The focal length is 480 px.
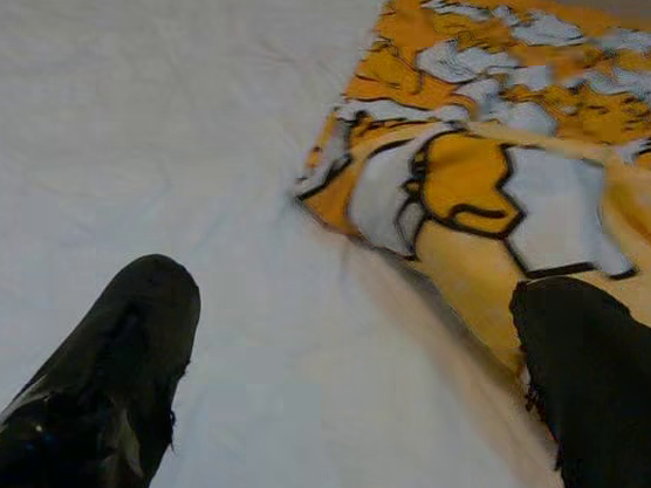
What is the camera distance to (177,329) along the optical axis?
8.8 centimetres

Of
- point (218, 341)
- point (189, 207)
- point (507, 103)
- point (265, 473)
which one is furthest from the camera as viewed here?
point (507, 103)

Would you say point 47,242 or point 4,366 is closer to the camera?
point 4,366

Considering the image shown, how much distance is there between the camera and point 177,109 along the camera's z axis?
50.8cm

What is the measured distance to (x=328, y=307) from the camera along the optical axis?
1.048ft

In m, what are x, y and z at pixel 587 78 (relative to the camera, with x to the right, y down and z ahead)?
(0.378, -0.238, 0.693)

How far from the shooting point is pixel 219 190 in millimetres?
406

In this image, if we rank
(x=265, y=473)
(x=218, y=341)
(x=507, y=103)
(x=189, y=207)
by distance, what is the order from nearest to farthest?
1. (x=265, y=473)
2. (x=218, y=341)
3. (x=189, y=207)
4. (x=507, y=103)

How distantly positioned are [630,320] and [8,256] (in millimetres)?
364

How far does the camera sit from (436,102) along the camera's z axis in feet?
1.89

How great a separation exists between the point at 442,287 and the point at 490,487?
0.362ft

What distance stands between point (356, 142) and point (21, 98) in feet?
1.13

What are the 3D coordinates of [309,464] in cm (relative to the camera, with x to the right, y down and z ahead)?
(-0.8, 11.4, 24.4)

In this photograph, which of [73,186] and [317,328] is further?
[73,186]

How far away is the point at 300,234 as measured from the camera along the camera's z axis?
1.222 ft

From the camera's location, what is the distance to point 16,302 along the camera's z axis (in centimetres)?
29.8

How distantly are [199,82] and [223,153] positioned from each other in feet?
0.54

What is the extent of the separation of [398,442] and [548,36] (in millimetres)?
838

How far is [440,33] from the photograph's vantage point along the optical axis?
2.567 ft

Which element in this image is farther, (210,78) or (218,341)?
(210,78)

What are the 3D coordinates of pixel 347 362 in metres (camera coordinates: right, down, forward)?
(0.013, 0.072, 0.289)

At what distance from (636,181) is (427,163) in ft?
0.54

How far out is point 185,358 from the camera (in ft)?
0.30
